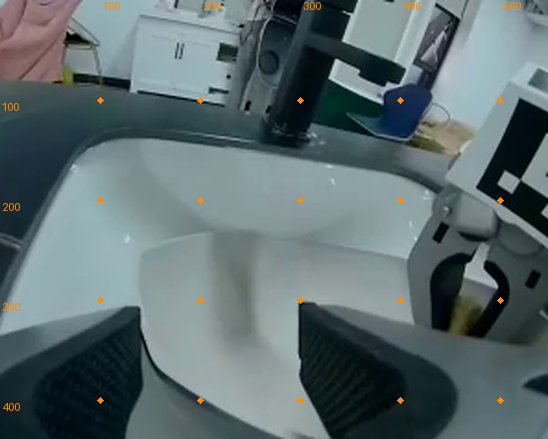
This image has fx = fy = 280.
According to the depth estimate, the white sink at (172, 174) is 10.5 inches from the camera.
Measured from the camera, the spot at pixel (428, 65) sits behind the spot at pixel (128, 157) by 112.4 inches.
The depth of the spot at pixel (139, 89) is 76.0 inches.
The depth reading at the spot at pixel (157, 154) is 10.0 inches.
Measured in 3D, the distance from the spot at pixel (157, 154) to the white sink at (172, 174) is 1.0 inches.
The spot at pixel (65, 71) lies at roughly 73.9 inches from the camera.
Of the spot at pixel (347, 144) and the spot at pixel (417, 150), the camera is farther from the spot at pixel (417, 150).
